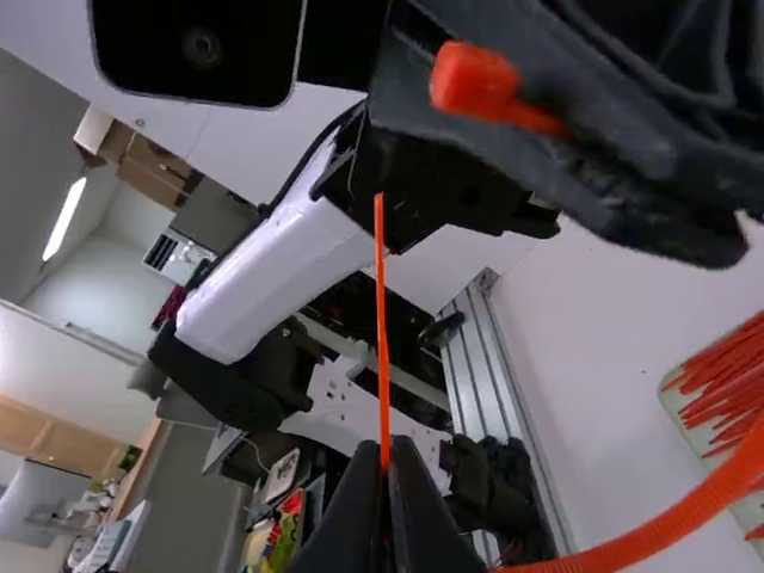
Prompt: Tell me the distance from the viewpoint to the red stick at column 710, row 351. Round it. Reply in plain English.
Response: Along the camera's viewing axis, the red stick at column 710, row 351 is 51 cm out.

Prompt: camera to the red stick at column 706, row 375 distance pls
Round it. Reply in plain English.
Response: The range from the camera to the red stick at column 706, row 375 is 51 cm.

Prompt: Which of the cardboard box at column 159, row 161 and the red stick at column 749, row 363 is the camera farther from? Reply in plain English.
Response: Of the cardboard box at column 159, row 161 and the red stick at column 749, row 363, the one with the larger depth is the cardboard box.

